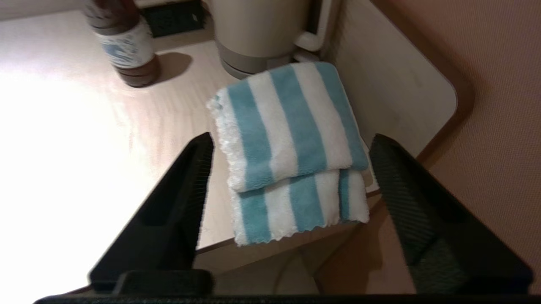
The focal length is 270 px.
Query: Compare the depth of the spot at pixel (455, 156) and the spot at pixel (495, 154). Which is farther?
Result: The spot at pixel (455, 156) lies farther out.
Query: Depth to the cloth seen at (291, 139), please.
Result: Approximately 12 in.
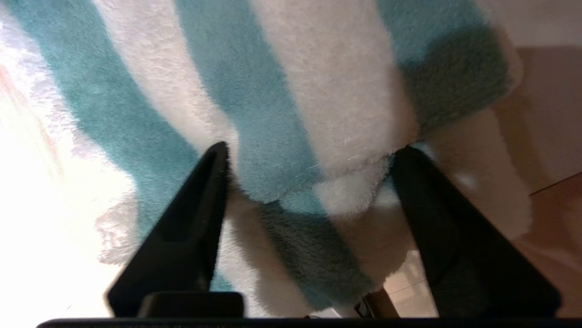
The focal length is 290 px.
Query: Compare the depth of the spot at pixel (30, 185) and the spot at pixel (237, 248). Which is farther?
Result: The spot at pixel (30, 185) lies farther out.
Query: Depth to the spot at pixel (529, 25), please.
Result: Approximately 5 in.
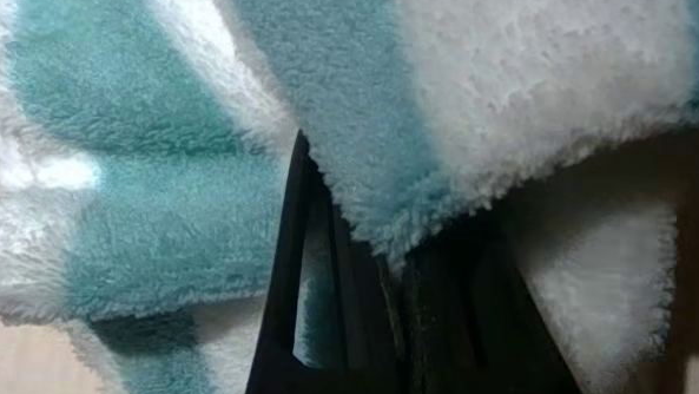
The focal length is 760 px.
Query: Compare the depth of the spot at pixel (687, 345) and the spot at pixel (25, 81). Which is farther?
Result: The spot at pixel (687, 345) lies farther out.
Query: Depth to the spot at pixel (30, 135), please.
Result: Approximately 5 in.
